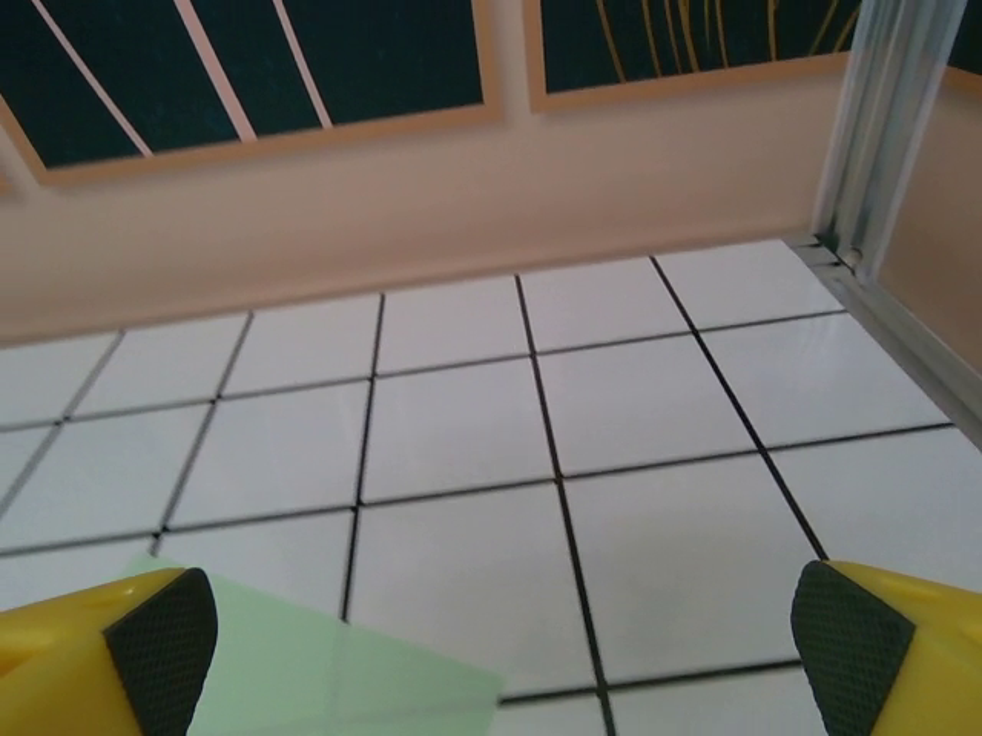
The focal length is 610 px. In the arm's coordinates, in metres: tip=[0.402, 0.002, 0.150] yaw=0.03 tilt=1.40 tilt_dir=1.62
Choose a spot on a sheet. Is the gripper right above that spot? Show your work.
Sheet: at (309, 667)
Spot straight below the gripper: below the picture
Offset right in the picture ~ -0.094 m
Offset up in the picture ~ 0.069 m
Picture right, in the arm's axes = (cos(yaw), sin(yaw)) = (cos(0.03), sin(0.03)) = (1.000, 0.030)
Picture up, in the arm's axes = (-sin(yaw), cos(yaw)) = (-0.030, 1.000)
Move = offset right * picture right + offset up * picture up = -0.094 * (1.000, 0.030) + 0.069 * (-0.030, 1.000) = (-0.096, 0.066) m
New position = tip + move = (0.402, 0.002) + (-0.096, 0.066) = (0.306, 0.068) m
Length of the move = sqrt((-0.096)**2 + 0.066**2) = 0.116 m
Lined up (within 0.02 m)? 0.116 >= 0.02, so no
